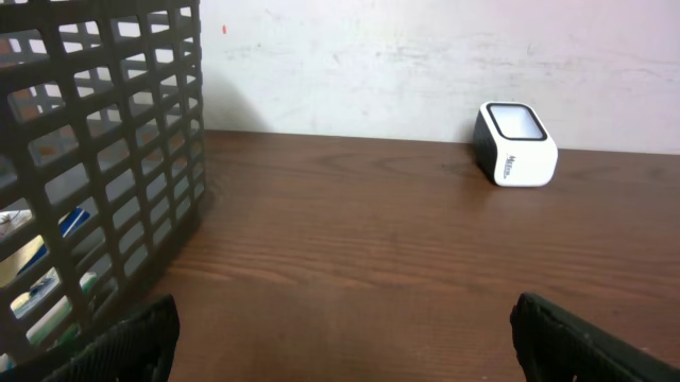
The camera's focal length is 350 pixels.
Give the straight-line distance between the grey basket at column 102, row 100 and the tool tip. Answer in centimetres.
18.8 centimeters
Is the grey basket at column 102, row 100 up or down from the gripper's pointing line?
up
